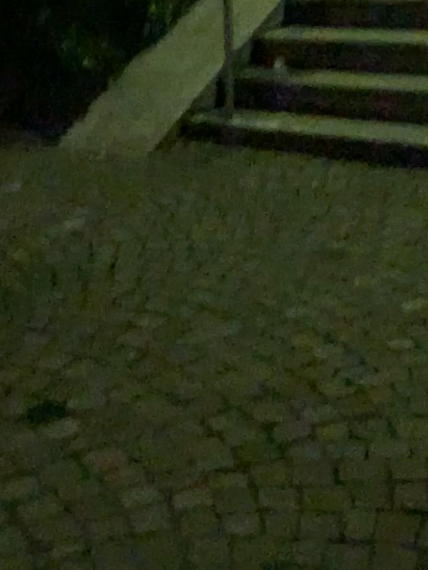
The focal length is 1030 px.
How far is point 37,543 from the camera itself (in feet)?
6.77

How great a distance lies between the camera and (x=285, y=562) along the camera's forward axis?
1.96 m

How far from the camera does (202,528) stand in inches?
81.9

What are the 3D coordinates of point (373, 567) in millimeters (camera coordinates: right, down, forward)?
(303, 537, 1936)

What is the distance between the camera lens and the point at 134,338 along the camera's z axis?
296cm

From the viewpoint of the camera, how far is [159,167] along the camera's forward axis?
475 centimetres

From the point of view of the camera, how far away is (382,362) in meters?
2.74

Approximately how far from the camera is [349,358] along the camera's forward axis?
9.16 ft

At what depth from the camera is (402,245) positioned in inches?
140

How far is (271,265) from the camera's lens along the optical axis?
11.2 feet

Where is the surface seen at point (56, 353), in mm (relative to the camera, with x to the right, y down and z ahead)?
(-444, 193, 2907)

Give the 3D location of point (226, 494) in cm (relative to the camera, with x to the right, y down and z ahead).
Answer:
(3, 45, 220)
